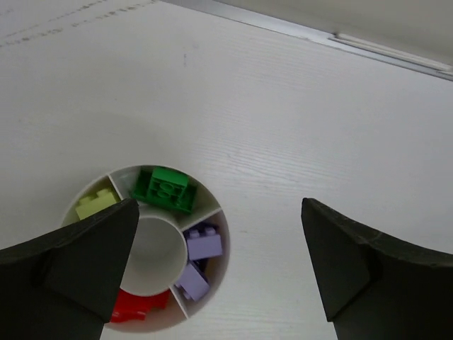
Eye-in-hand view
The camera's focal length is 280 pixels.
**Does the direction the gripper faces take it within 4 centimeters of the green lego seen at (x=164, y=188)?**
No.

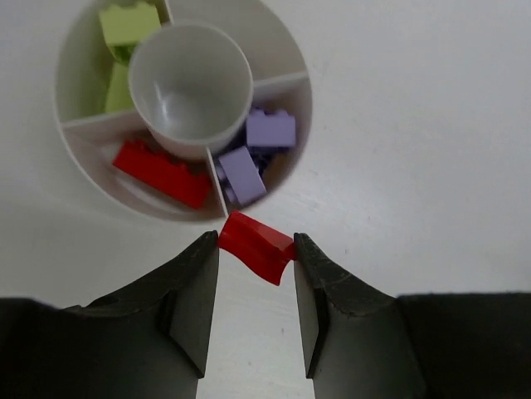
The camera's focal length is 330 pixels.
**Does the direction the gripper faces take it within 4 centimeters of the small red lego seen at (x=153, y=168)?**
No.

